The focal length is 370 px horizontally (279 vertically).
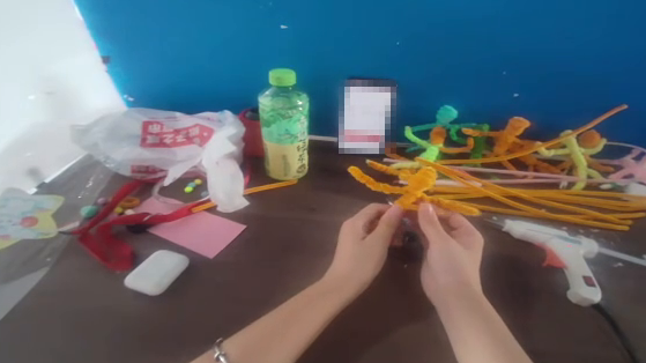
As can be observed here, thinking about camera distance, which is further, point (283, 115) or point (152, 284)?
point (283, 115)

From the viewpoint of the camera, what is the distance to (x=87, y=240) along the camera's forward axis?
0.440m

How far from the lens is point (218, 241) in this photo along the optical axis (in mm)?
450

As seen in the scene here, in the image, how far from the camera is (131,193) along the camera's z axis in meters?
0.516

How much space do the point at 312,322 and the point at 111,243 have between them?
10.44 inches

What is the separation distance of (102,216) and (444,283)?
40.4 centimetres

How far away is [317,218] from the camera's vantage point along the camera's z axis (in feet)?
1.563

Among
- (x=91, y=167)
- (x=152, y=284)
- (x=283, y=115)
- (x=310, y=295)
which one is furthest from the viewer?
(x=91, y=167)

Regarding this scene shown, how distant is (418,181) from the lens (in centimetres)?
36.9

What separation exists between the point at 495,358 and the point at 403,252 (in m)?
0.148

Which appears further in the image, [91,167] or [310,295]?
[91,167]

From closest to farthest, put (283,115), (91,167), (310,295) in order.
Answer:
(310,295) → (283,115) → (91,167)

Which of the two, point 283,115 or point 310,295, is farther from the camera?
point 283,115

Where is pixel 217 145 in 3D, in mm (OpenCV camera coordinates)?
(-129, -61, 453)

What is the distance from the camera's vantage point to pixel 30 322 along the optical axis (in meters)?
0.369

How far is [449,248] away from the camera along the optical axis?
34.6 cm

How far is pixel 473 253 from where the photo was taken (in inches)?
13.90

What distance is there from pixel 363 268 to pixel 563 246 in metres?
0.258

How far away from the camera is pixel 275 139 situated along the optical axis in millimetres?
470

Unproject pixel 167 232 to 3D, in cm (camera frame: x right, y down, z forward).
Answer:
(-18.6, 7.7, 46.3)

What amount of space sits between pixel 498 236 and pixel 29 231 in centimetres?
53.5

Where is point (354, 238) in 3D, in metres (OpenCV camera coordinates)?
(0.030, 0.070, 0.363)

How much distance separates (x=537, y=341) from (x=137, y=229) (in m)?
0.454
